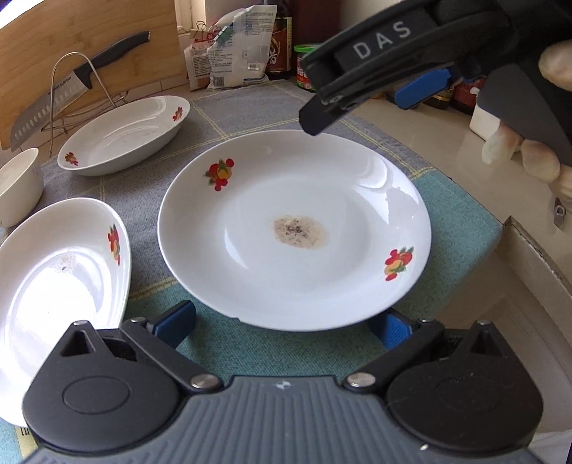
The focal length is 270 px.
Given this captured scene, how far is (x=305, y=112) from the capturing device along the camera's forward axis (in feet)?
0.45

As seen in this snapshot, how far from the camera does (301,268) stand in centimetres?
16.8

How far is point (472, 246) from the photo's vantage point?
189mm

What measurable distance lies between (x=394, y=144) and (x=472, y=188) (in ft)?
0.35

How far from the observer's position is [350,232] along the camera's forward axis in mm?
188

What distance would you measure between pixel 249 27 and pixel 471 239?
44.7 cm

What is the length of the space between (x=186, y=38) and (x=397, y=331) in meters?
0.55

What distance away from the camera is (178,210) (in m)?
0.17

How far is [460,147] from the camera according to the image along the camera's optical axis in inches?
12.17

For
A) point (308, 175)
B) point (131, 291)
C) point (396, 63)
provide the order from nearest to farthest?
1. point (396, 63)
2. point (131, 291)
3. point (308, 175)

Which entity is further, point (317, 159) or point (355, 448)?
point (317, 159)

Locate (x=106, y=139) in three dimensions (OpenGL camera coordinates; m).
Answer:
(-0.244, 0.140, -0.291)

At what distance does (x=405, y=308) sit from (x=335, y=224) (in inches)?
3.08

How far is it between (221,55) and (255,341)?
17.39 inches

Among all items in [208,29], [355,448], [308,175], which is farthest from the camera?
[208,29]

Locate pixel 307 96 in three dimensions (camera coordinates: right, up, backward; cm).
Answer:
(3.9, 22.5, -37.5)

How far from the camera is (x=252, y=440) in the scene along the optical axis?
4.1cm

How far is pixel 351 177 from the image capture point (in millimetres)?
217

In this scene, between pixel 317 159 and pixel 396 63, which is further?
pixel 317 159

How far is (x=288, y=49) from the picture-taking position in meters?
0.40

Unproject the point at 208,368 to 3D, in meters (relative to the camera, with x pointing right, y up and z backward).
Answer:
(-0.041, -0.070, -0.130)

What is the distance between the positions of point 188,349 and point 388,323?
10.8 centimetres

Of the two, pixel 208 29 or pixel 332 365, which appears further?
pixel 208 29
